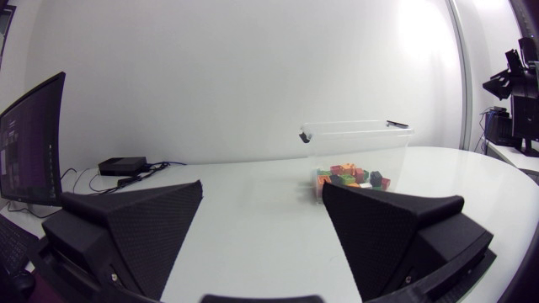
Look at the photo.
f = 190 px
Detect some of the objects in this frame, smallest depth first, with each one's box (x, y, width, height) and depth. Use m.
clear plastic container: [300, 120, 114, 82]; 0.387 m
colorful toy block: [341, 163, 14, 12]; 0.402 m
colorful toy block: [355, 168, 10, 15]; 0.404 m
colorful toy block: [330, 165, 14, 10]; 0.404 m
colorful toy block: [370, 171, 12, 16]; 0.405 m
colorful toy block: [339, 174, 16, 11]; 0.410 m
colorful toy block: [328, 175, 14, 9]; 0.411 m

